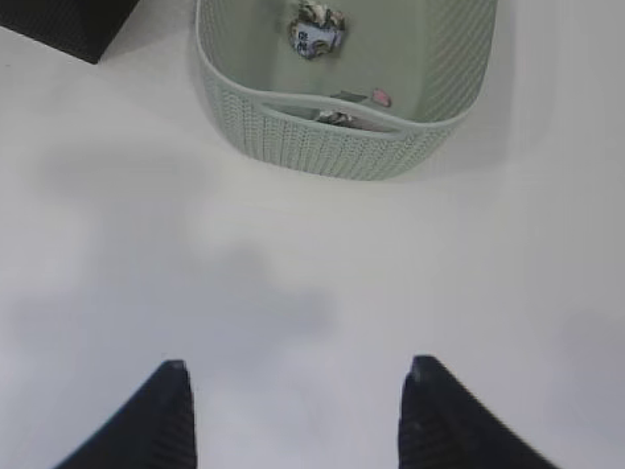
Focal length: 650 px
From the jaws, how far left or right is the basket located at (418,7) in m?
Probably 0.093 m right.
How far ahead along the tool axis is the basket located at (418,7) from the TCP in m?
0.378 m ahead.
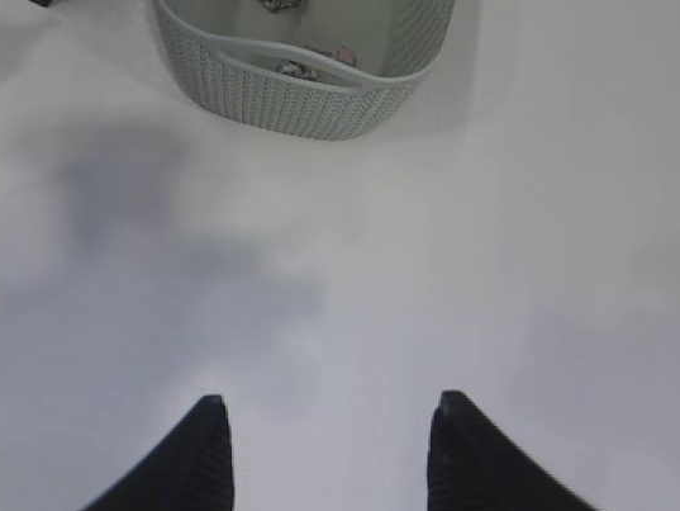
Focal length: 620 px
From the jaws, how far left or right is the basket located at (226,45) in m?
Probably 0.042 m left.
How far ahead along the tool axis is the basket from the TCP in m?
0.204 m ahead.
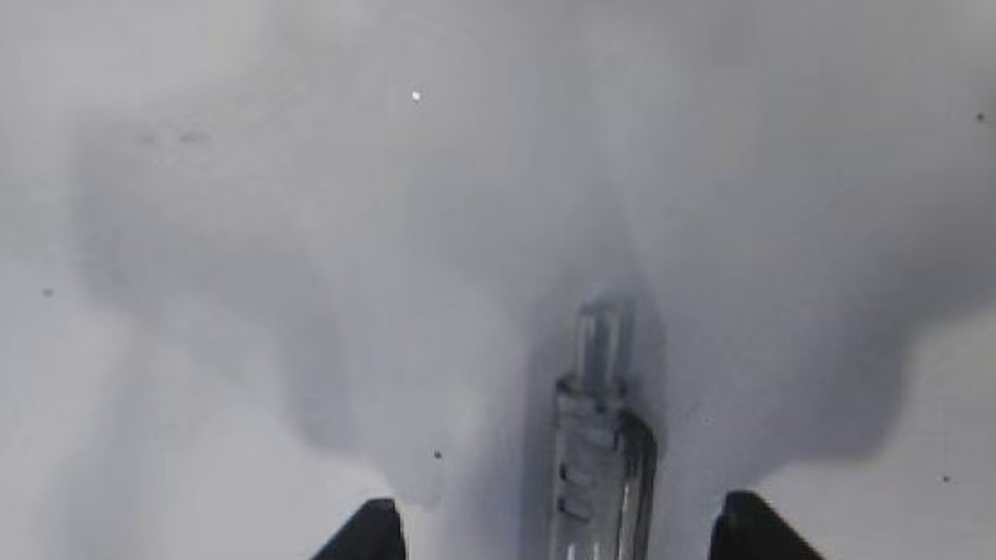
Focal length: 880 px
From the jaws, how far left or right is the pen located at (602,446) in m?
Probably 0.008 m right.
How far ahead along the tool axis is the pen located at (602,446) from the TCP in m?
0.009 m ahead.
